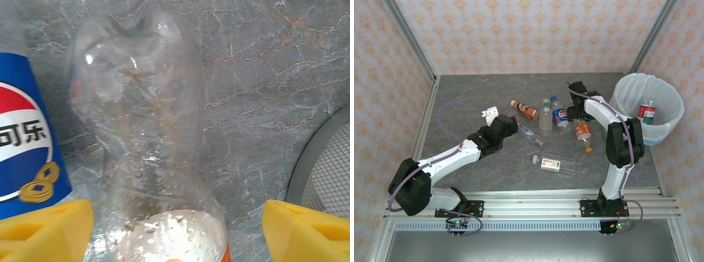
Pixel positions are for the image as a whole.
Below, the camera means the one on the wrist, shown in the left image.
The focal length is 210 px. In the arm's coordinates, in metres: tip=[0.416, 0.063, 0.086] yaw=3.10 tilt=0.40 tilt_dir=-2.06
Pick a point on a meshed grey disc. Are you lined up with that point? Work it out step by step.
Meshed grey disc: pixel (328, 174)
Going straight down, the gripper lands at: (161, 167)
Gap right in the picture ≈ 0.115 m
Gap up in the picture ≈ -0.002 m
Picture right, in the arm's axes = (cos(yaw), sin(yaw)) = (cos(3.10), sin(3.10)) = (-0.999, 0.042)
Picture up, in the arm's axes = (-sin(yaw), cos(yaw)) = (-0.042, -0.999)
Move = gap right * picture right + gap up * picture up = 0.115 * (-0.999, 0.042) + (-0.002) * (-0.042, -0.999) = (-0.115, 0.007) m
Goal = tip + move = (0.416, 0.063) + (-0.115, 0.007) = (0.301, 0.070) m
Distance to move = sqrt((-0.115)^2 + 0.007^2) = 0.115 m
Lined up (within 0.02 m)? 0.115 >= 0.02, so no
